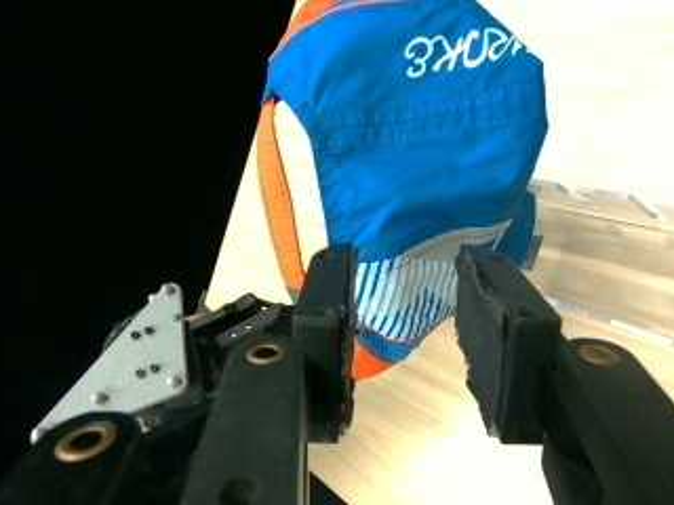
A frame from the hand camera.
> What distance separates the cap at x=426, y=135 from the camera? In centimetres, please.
15.9 centimetres.
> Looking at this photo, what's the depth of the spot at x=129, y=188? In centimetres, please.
105.5 centimetres.
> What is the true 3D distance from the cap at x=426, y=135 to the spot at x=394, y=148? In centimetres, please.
1.2 centimetres.
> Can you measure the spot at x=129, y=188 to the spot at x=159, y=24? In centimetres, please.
35.3 centimetres.
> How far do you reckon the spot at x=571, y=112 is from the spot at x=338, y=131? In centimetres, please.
23.6 centimetres.
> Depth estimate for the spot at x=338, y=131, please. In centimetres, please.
16.0 centimetres.
